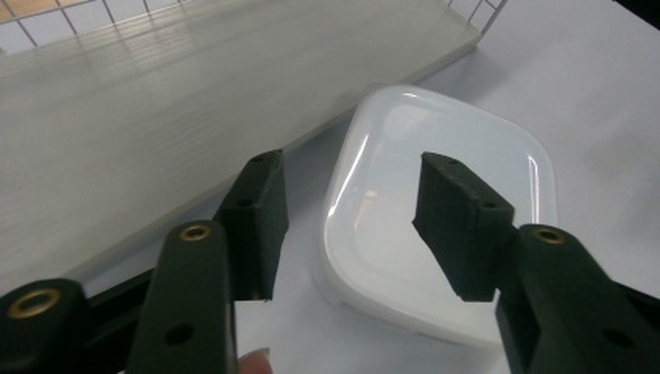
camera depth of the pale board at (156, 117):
214 millimeters
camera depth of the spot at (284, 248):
204 millimeters
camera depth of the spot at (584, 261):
66 millimeters
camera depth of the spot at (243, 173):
97 millimeters
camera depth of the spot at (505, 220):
77 millimeters
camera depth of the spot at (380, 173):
165 millimeters
